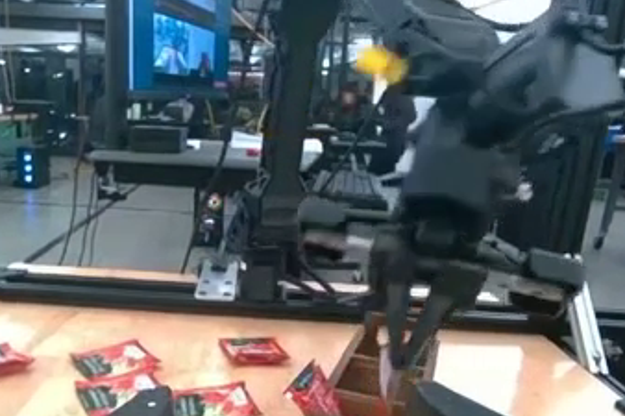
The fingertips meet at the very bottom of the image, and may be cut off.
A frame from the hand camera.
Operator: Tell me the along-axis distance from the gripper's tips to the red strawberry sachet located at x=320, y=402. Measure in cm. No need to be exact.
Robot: Approx. 27 cm.
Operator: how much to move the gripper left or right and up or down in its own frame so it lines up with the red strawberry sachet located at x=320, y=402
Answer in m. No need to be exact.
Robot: Move the gripper 0.05 m right and 0.16 m down.
